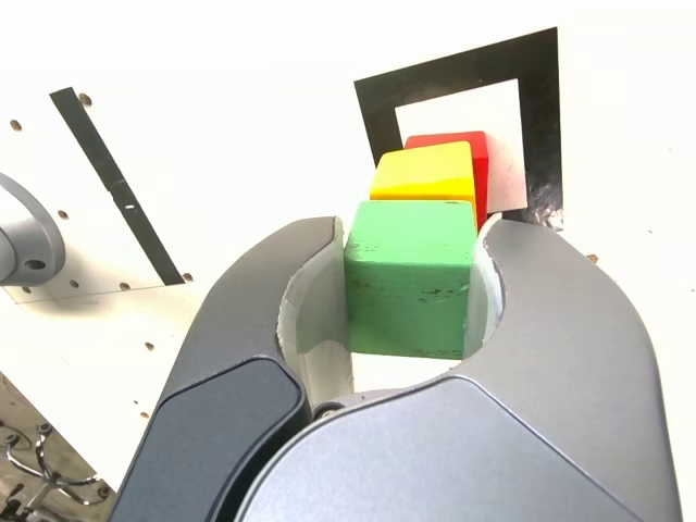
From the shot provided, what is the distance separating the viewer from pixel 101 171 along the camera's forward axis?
0.947 feet

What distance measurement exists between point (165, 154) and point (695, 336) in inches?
13.84

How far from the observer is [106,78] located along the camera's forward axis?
0.25 meters

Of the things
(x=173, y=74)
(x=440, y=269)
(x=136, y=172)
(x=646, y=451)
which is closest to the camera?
(x=646, y=451)

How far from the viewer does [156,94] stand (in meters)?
0.25

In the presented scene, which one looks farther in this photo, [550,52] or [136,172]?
[136,172]

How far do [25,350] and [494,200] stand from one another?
476 millimetres

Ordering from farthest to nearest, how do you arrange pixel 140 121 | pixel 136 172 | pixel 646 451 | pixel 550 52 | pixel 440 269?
pixel 136 172, pixel 140 121, pixel 550 52, pixel 440 269, pixel 646 451

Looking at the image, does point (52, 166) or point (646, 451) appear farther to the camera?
point (52, 166)

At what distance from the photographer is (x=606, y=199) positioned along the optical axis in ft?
0.74

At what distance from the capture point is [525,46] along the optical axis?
19.7 centimetres

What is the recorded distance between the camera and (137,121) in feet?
0.86

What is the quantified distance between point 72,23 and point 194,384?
0.858 feet

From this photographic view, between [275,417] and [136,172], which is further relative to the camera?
[136,172]

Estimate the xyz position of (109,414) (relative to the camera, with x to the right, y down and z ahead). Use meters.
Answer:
(-0.263, 0.172, 0.471)

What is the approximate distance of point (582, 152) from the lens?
0.22 meters

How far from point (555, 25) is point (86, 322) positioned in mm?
418

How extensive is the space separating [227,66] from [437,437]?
233 mm

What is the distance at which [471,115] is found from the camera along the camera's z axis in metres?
0.22

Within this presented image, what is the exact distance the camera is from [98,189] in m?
0.30

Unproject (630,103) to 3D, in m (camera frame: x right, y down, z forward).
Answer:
(0.136, -0.075, 0.201)

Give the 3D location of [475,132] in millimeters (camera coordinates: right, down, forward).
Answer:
(68, -68, 221)

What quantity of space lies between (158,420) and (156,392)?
0.41m
